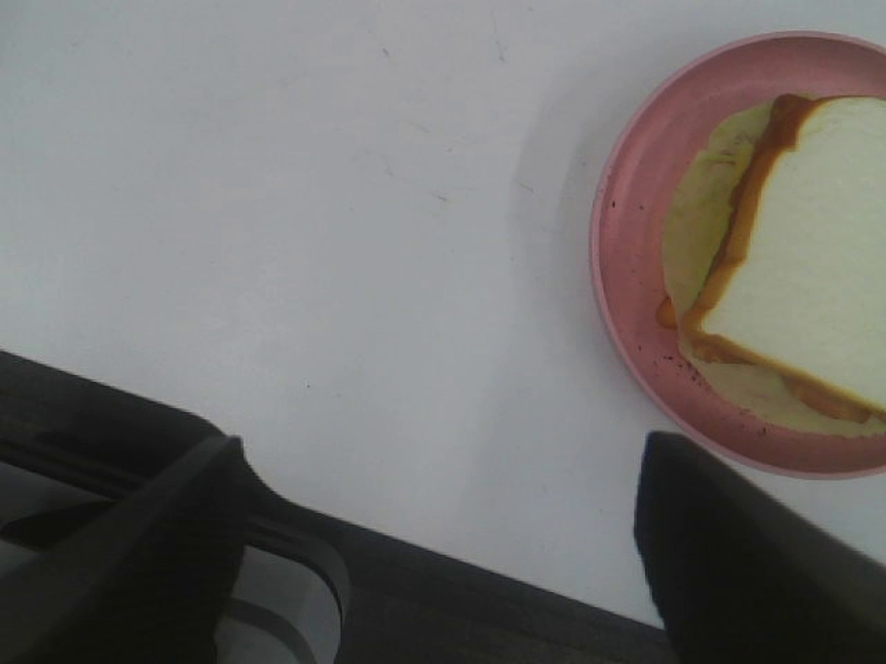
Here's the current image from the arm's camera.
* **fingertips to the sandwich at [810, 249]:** 0.24 m
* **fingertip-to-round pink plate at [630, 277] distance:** 0.24 m
